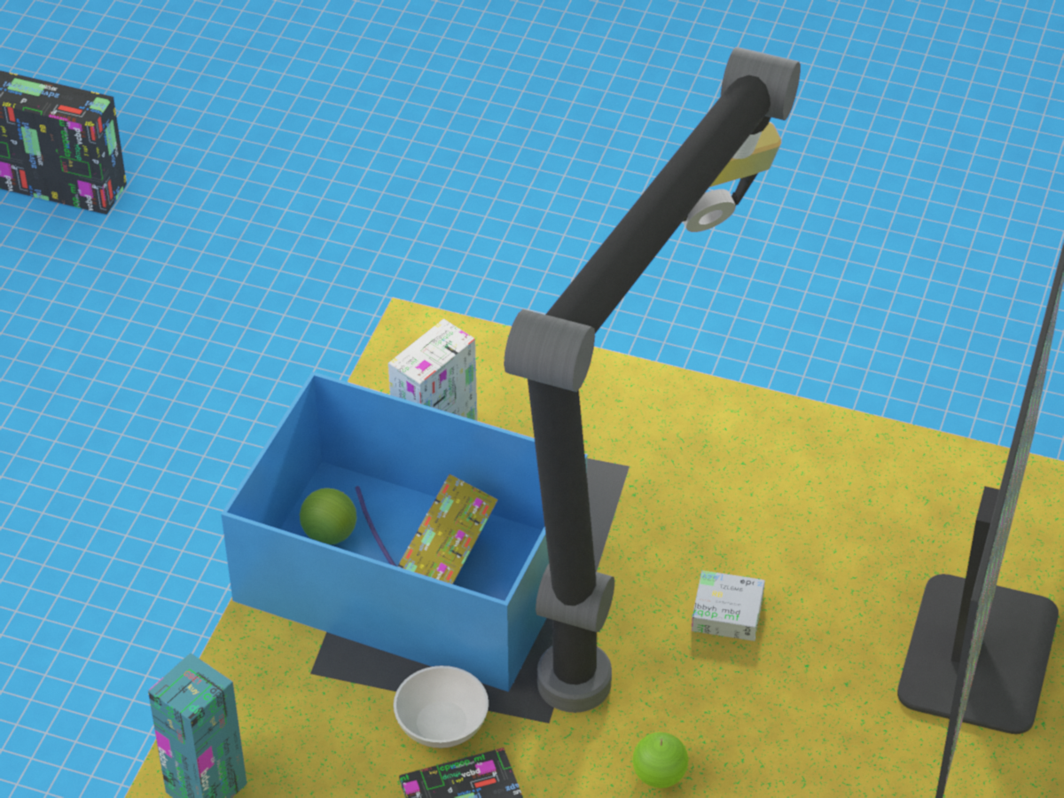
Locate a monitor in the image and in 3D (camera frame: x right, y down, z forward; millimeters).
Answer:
(1011, 612), at (604, 269, 3465)

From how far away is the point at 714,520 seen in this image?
3583 mm

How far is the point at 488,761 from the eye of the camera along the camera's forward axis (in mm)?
3311

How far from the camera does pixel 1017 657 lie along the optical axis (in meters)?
3.416

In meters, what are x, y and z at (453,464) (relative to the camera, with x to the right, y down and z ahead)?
(-0.101, 0.084, 3.545)

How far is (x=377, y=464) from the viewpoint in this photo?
142.05 inches

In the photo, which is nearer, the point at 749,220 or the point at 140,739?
the point at 140,739

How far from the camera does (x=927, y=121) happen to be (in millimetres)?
5318

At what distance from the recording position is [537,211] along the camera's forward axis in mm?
5151

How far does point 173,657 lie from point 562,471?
160.9 centimetres

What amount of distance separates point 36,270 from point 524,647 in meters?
1.947

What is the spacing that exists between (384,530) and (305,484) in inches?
5.11

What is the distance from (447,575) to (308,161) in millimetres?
1976

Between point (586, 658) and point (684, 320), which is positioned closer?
point (586, 658)

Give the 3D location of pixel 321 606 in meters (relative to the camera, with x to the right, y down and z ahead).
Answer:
(-0.262, 0.258, 3.424)

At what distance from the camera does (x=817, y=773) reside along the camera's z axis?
10.861 ft

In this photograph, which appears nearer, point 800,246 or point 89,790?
point 89,790

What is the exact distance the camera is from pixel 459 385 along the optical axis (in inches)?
142.23
